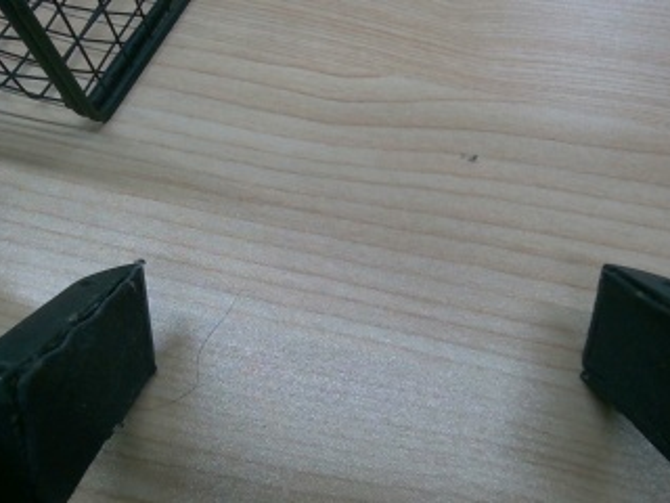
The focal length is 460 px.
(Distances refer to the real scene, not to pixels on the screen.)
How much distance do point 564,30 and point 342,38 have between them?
7.1 cm

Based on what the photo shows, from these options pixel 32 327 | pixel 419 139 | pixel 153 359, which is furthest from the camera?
pixel 419 139

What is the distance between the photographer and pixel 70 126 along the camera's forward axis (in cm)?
12.5

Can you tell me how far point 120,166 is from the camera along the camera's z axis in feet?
0.391

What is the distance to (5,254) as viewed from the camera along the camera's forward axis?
0.107m

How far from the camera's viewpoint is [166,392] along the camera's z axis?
0.093 meters

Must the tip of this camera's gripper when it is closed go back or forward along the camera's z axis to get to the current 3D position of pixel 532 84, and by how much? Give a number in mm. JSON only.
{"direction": "forward", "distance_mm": 21}

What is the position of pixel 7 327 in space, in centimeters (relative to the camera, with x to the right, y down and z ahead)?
(-7.3, 1.7, 9.9)

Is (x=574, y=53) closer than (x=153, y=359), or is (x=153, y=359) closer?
(x=153, y=359)

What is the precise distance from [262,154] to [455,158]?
0.051 metres

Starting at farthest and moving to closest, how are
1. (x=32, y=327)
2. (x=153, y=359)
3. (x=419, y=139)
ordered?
(x=419, y=139)
(x=153, y=359)
(x=32, y=327)

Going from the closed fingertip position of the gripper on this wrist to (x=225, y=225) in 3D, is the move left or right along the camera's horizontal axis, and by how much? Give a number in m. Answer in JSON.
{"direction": "left", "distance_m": 0.034}

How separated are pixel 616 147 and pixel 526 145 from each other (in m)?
0.024

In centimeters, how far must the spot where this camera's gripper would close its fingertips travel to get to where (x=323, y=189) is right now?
2.5

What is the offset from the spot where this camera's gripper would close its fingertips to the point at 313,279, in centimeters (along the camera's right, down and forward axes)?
(-1.2, 0.0, -0.8)

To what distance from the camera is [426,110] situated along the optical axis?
0.423 feet

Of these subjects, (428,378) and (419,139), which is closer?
(428,378)

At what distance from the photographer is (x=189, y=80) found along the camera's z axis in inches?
5.26

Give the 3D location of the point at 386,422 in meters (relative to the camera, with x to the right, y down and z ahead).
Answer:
(0.010, 0.034, 0.091)

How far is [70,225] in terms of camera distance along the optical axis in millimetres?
111

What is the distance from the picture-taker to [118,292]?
0.072 m

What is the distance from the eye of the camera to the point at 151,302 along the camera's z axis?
0.336ft

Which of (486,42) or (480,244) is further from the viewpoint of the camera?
(486,42)

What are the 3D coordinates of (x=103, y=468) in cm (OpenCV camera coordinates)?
(-4.5, 4.2, 8.7)

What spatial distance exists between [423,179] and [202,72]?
0.242 feet

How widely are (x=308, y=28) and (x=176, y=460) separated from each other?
12.7 centimetres

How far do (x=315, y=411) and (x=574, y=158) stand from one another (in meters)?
0.094
